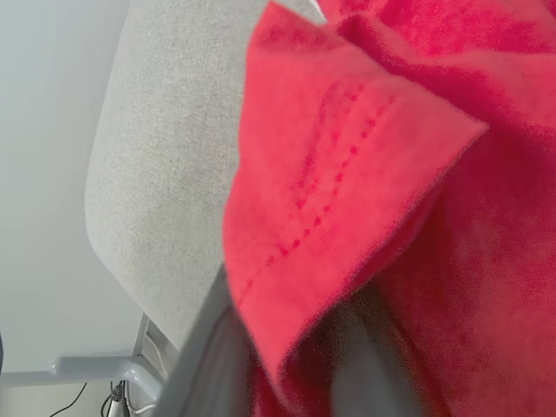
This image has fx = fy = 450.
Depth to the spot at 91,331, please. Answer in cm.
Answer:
It's about 100.9 centimetres away.
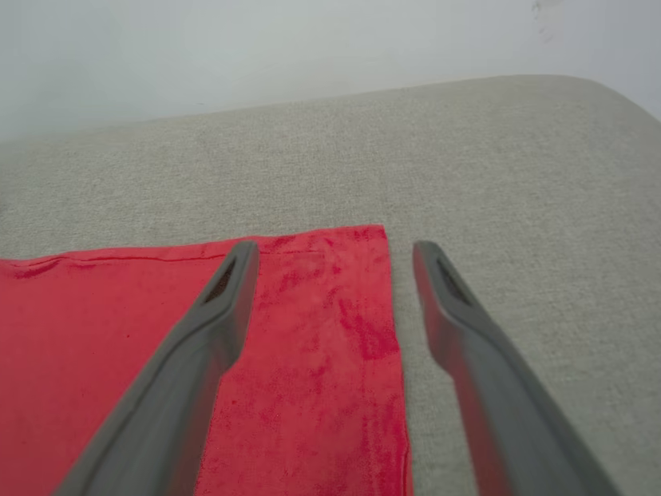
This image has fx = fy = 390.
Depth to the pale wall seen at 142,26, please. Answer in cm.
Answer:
It's about 46.4 centimetres away.
